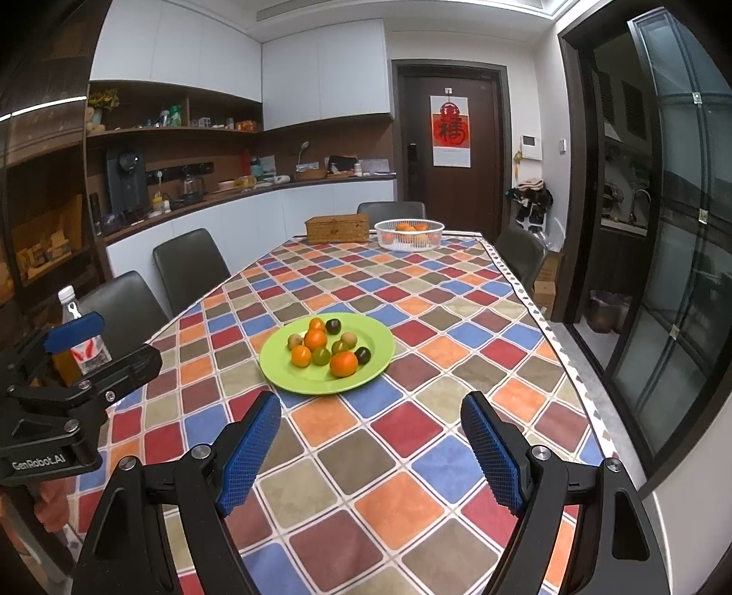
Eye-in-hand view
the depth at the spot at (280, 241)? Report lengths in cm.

Close to 214.8 centimeters.

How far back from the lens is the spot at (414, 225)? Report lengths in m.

1.146 meters from the camera.

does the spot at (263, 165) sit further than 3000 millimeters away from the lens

No.

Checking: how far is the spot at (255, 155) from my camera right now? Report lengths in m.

Roughly 2.278 meters from the viewpoint.

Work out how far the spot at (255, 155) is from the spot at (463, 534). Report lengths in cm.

Estimated: 283.9 centimeters.

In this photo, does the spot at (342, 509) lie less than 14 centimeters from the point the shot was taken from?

No.

